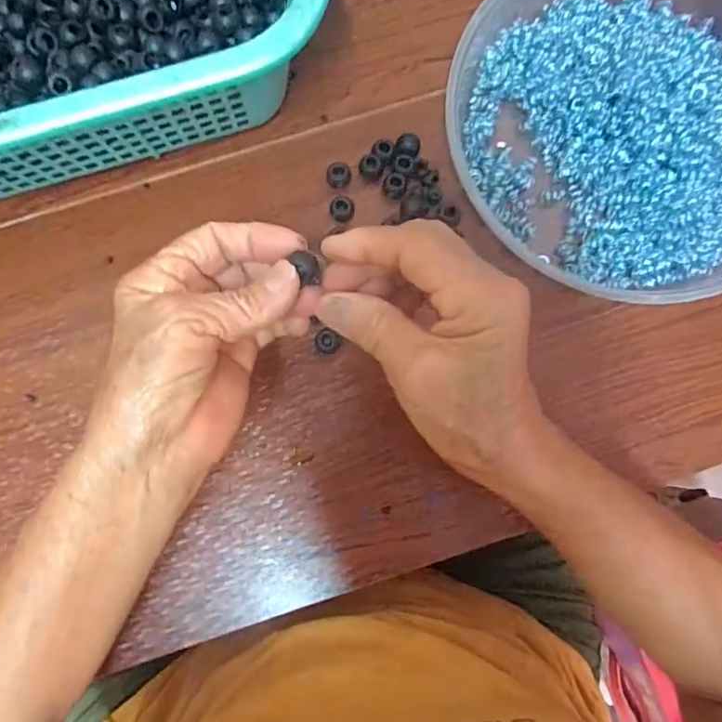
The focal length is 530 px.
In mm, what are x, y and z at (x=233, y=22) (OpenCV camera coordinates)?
(-71, -185, 294)

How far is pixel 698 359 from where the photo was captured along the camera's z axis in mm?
339

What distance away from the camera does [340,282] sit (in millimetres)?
250

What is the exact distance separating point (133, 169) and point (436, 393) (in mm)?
263

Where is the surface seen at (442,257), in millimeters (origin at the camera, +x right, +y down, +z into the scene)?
(31, -40, 208)

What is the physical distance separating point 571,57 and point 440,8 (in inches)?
3.93

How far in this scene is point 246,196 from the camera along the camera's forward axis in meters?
0.354

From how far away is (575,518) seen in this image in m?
0.224

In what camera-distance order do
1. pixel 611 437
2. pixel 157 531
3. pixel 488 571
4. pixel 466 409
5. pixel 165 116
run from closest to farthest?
pixel 466 409
pixel 157 531
pixel 165 116
pixel 611 437
pixel 488 571

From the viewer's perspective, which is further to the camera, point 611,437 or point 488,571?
point 488,571

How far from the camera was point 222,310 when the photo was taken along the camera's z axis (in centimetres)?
21.9

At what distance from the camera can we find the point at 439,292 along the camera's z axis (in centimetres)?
20.4

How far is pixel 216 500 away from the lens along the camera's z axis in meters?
0.315

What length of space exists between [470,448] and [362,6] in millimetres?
323

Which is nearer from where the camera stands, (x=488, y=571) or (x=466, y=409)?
(x=466, y=409)

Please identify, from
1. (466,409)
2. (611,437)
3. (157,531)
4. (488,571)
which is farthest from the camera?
(488,571)

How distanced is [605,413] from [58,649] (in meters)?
0.316

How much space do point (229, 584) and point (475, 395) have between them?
0.200 m

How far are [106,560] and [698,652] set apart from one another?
265mm

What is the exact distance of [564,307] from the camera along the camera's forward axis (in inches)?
13.11

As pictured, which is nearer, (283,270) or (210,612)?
(283,270)

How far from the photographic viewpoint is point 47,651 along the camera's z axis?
21.6 cm

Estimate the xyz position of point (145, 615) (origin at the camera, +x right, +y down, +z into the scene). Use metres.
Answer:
(-0.127, 0.149, 0.303)
